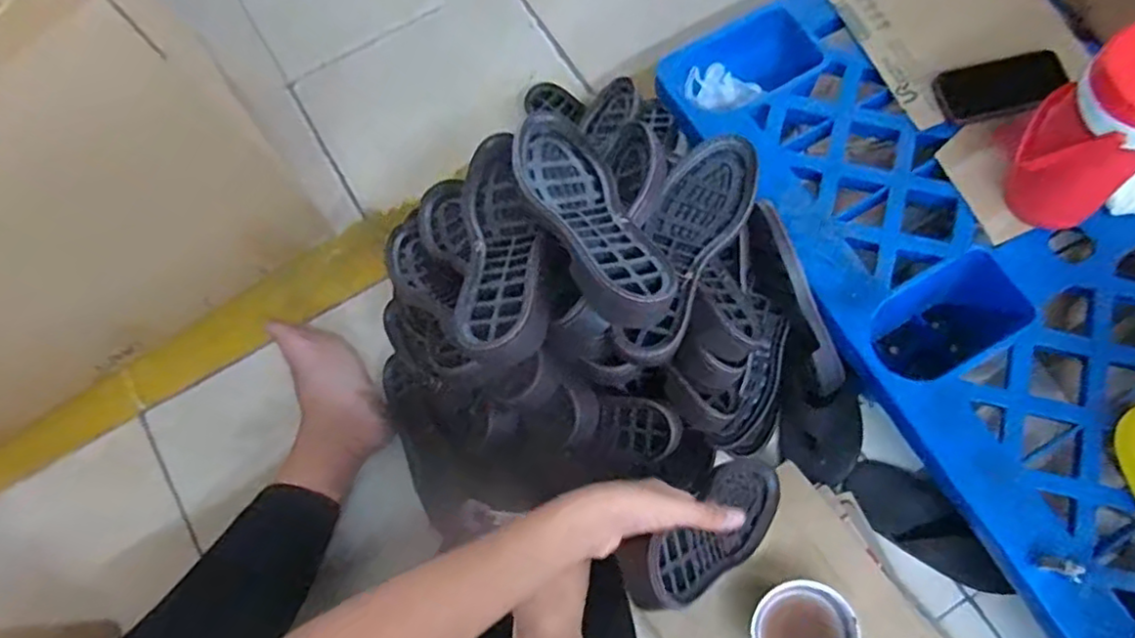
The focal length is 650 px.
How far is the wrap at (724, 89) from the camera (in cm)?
88.8
